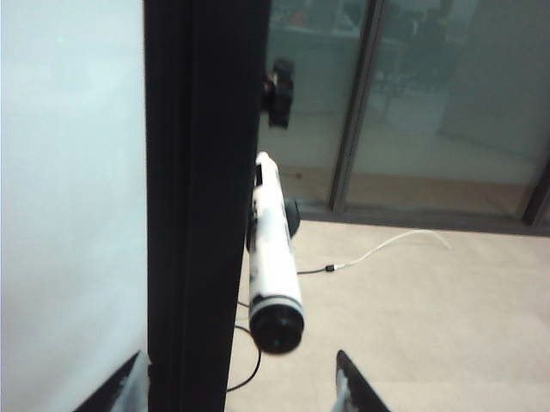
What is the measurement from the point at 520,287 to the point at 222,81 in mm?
1899

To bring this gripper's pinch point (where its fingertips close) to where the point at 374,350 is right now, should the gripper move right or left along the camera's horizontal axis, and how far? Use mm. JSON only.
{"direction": "right", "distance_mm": 307}

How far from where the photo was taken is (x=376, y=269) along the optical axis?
164.2 cm

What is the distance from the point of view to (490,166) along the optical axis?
6.217ft

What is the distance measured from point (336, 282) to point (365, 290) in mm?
114

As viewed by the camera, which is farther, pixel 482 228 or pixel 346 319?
pixel 482 228

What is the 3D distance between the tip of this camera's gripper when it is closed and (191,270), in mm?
53

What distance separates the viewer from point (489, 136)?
71.47 inches

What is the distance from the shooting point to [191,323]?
0.501 ft

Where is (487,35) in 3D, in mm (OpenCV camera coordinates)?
(841, -686, 1589)

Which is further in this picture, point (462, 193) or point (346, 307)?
point (462, 193)

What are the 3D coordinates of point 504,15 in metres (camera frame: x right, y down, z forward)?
(0.895, -0.752, 1.556)

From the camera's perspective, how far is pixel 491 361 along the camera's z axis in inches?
49.72

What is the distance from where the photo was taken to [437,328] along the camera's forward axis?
137.3 centimetres

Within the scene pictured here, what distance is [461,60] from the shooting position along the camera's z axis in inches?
64.22

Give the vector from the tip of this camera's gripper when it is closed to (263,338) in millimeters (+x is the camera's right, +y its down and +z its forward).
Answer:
(5, -3, 5)

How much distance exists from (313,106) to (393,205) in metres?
0.67

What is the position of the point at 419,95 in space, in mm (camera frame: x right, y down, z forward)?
(603, -471, 1692)

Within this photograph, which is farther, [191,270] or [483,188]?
[483,188]

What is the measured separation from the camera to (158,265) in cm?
15.1

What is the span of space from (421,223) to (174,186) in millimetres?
1985

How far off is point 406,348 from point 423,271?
1.586ft

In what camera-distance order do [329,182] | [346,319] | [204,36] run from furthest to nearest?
[329,182]
[346,319]
[204,36]

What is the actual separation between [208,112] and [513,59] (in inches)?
75.53

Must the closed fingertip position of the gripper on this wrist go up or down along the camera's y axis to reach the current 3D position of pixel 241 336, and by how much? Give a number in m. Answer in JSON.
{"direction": "down", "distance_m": 0.377}

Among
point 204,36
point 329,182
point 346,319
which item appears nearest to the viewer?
point 204,36

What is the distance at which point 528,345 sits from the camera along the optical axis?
4.432 ft
